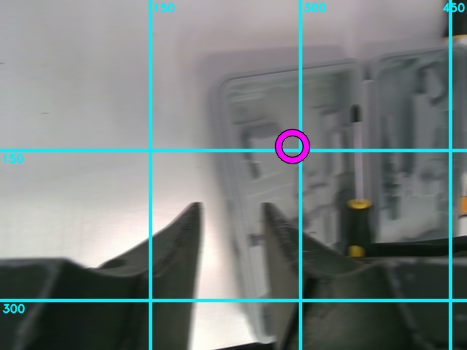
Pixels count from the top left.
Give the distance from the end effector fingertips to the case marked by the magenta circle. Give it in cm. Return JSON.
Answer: {"value_cm": 8.8}
